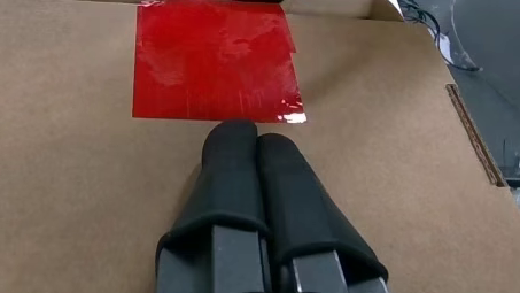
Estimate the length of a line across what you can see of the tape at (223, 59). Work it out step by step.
Actual size ≈ 4.7 cm
Endpoints: (135, 56), (293, 62)
Size in pixels = √((293 − 135)² + (62 − 56)²) = 158 px
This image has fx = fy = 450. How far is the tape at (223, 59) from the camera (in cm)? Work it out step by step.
Distance from the camera = focal length × actual size ÷ size in pixels = 450 × 4.7 ÷ 158 = 13.4 cm
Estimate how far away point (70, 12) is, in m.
0.14
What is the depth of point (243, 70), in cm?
13.1
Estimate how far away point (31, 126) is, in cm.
10.8
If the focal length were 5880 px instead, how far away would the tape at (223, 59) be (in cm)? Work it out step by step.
Distance from the camera = focal length × actual size ÷ size in pixels = 5880 × 4.7 ÷ 158 = 174.9 cm
